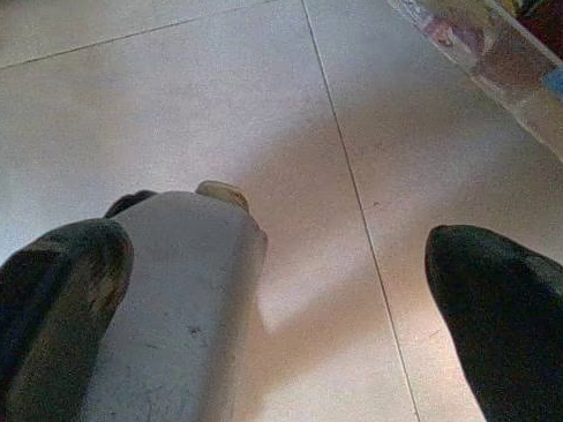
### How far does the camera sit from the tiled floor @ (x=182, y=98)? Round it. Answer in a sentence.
The range from the camera to the tiled floor @ (x=182, y=98) is 56 centimeters.

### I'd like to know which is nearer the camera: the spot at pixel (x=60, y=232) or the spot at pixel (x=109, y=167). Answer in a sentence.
Of the spot at pixel (x=60, y=232) and the spot at pixel (x=109, y=167), the one in front from the camera's view is the spot at pixel (x=60, y=232).

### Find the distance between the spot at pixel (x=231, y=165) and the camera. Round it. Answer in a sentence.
The z-distance from the camera to the spot at pixel (x=231, y=165) is 55 centimeters.

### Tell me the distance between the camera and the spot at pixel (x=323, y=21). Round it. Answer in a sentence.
The range from the camera to the spot at pixel (x=323, y=21) is 55 centimeters.

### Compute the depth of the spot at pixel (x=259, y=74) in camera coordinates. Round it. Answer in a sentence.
Seen from the camera, the spot at pixel (x=259, y=74) lies at a depth of 55 centimeters.

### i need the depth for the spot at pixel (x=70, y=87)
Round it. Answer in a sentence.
Looking through the camera, the spot at pixel (x=70, y=87) is about 56 centimeters away.

